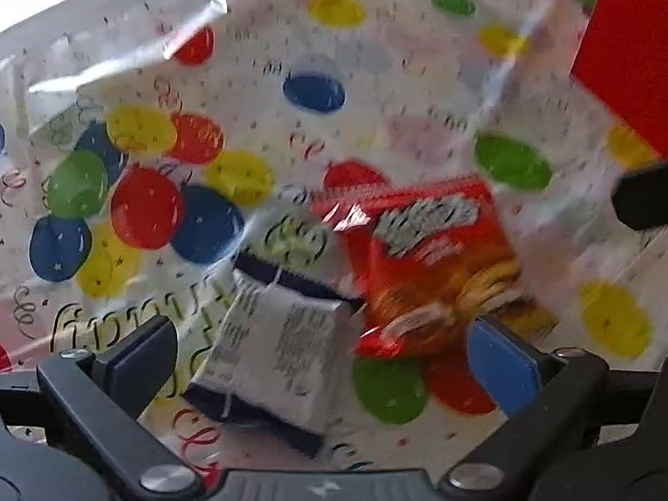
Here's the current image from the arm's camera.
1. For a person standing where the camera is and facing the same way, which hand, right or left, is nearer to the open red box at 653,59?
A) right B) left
A
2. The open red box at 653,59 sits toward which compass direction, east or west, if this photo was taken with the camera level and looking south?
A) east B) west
B
